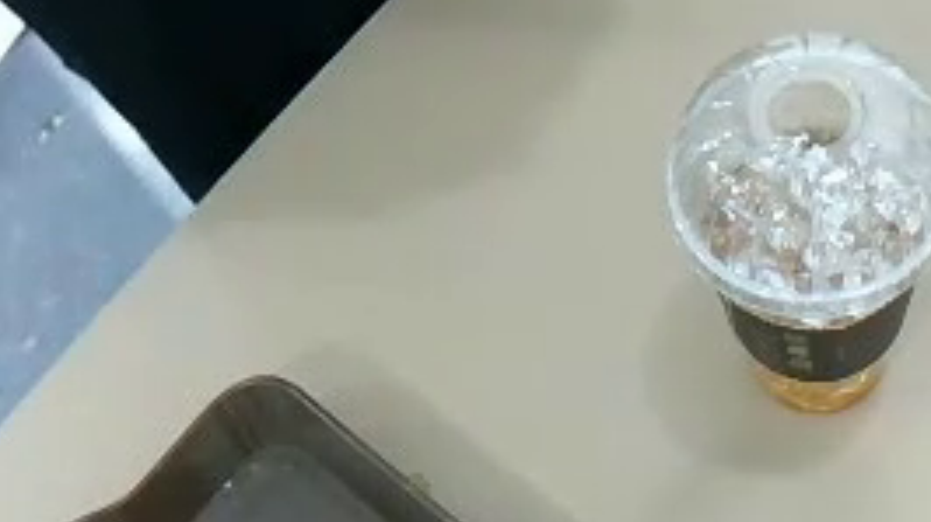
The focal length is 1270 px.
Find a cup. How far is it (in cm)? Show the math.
Pixel: (813, 159)
Opposite edges: (671, 151), (921, 270)
Size in pixels = √((921 − 671)² + (270 − 151)²) = 277 px
Actual size ≈ 8.4 cm
Distance = focal length × actual size ÷ size in pixels = 1270 × 8.4 ÷ 277 = 38.5 cm
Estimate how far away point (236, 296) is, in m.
0.589
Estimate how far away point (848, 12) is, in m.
0.575
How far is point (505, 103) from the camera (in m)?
0.597
